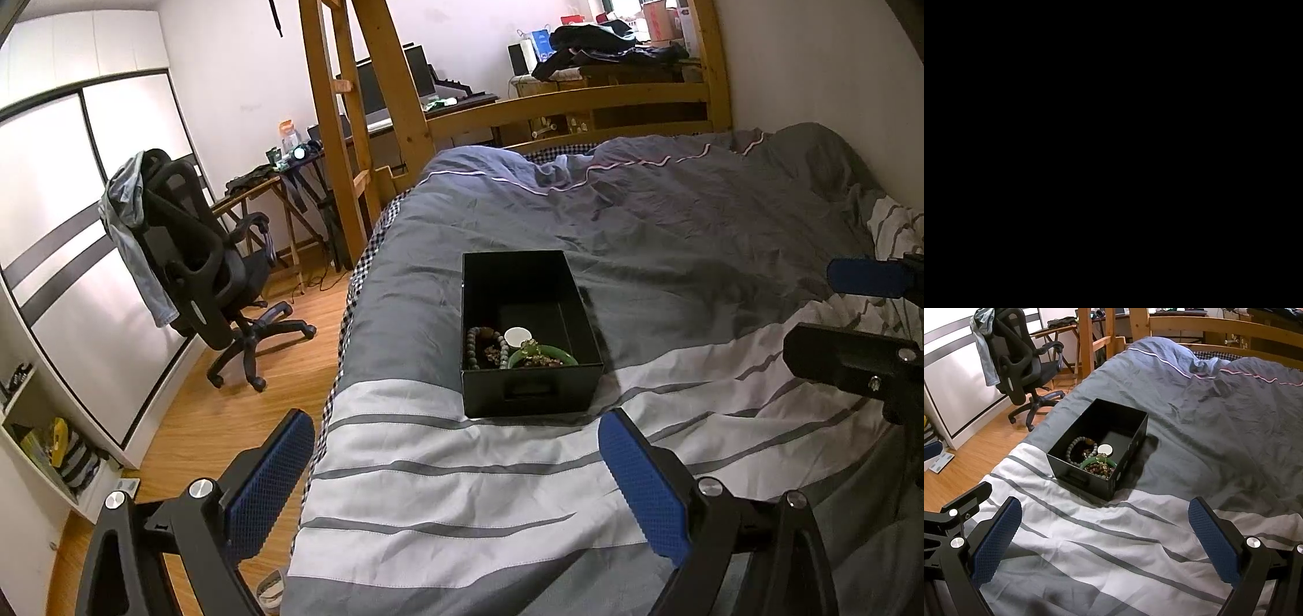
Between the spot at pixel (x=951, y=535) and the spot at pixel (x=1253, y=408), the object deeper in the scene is the spot at pixel (x=1253, y=408).
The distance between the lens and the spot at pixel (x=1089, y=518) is 304 mm.
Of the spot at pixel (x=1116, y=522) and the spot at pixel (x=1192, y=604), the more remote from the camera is the spot at pixel (x=1116, y=522).
